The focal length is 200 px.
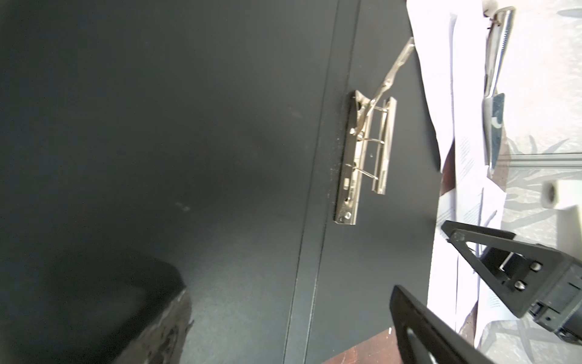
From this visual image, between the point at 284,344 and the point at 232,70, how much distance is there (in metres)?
0.163

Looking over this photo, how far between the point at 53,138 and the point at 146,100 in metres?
0.032

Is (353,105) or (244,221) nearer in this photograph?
(244,221)

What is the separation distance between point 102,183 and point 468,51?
1.615 feet

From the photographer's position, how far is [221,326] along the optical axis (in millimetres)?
111

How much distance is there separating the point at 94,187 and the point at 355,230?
6.69 inches

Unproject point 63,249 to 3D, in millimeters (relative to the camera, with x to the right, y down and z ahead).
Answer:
(-82, 23, 73)

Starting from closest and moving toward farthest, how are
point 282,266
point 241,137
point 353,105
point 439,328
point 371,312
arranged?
point 439,328
point 241,137
point 282,266
point 353,105
point 371,312

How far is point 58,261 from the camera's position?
0.073m

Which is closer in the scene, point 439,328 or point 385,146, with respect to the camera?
point 439,328

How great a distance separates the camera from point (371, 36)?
0.577 feet

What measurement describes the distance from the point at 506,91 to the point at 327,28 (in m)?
0.648

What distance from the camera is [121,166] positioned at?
82 mm

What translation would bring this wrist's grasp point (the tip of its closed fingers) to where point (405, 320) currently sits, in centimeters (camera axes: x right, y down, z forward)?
(4.7, 0.1, -1.2)

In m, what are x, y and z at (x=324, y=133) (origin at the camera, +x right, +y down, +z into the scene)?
(0.025, -0.033, 0.148)

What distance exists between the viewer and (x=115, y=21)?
7.8cm

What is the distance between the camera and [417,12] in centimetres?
22.5

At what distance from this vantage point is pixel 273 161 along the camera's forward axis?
12.4 cm

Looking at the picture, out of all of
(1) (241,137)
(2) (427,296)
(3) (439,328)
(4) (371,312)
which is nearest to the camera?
(3) (439,328)

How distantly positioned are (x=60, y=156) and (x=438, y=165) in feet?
1.211

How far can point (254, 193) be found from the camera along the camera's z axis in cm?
11.8

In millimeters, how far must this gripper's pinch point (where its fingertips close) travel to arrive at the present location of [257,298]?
38

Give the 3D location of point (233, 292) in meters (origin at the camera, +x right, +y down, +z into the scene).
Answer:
(-0.032, 0.058, 0.114)

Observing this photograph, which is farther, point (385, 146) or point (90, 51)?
point (385, 146)

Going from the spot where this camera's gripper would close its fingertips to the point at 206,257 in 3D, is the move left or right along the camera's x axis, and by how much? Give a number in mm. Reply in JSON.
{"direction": "left", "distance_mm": 42}

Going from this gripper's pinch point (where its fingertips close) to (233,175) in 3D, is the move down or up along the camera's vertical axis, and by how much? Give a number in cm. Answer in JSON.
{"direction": "up", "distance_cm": 5.4}

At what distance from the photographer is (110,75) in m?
0.078
